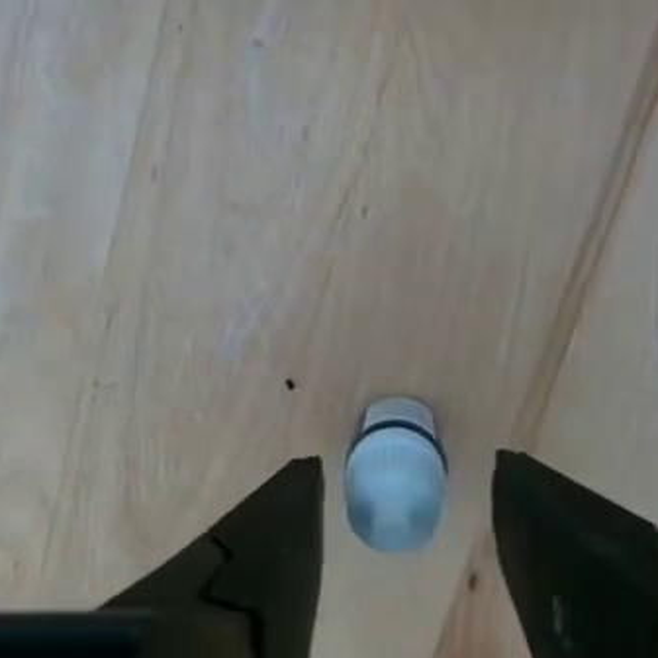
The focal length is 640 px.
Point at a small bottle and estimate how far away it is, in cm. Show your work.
Position in the image: (398, 469)
Edge pixels: (345, 474), (445, 474)
Span in the image = 445 - 345 = 100 px
Real span ~ 1.7 cm
Distance = focal length * real span / span in the image = 640 * 1.7 / 100 = 10.9 cm
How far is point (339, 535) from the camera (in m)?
0.138
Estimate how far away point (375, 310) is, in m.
0.129
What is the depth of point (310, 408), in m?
0.134
